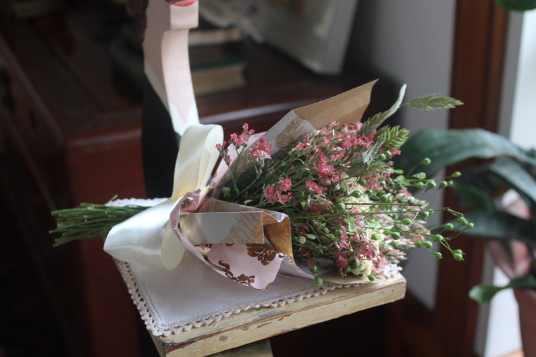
**Estimate the real-world distance between the bouquet of flowers at [316, 198] and the bundled stem at [90, 221].**
9.8 inches

**Let me check the distance from the white lace doily at [200, 291] to the distressed painted wood at [279, 320].**
3.2 inches

**How distant is the point at [244, 277] from the cream ribbon bow at [155, 220]?**
4.0 inches

**Next, the distance between the point at [451, 140] and the point at [324, 200].**
20.0 inches

**camera to the cream ribbon bow distance pls**
34.7 inches

**how far away is the bouquet of flowers from the camera in this shot**
33.0 inches

**distance camera the white lace doily**
34.3 inches

